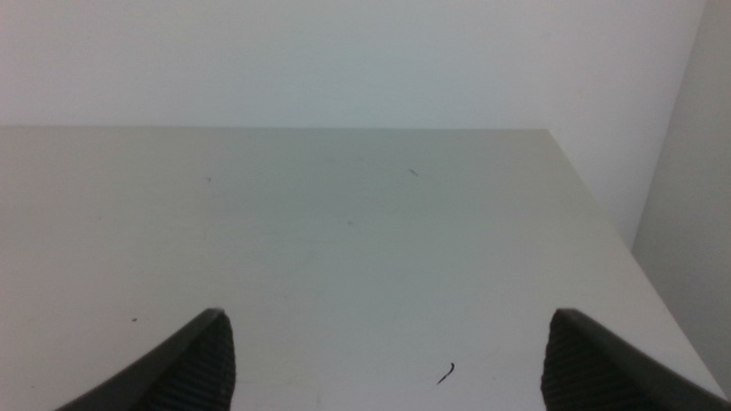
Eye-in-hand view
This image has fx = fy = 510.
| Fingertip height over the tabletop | 6 in |
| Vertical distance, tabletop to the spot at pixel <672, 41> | 4 in |
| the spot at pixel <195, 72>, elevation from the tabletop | 3 in |
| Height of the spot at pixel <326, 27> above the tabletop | 5 in |
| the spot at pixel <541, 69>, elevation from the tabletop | 3 in |
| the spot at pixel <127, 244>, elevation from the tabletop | 0 in |
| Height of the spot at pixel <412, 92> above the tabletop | 2 in |
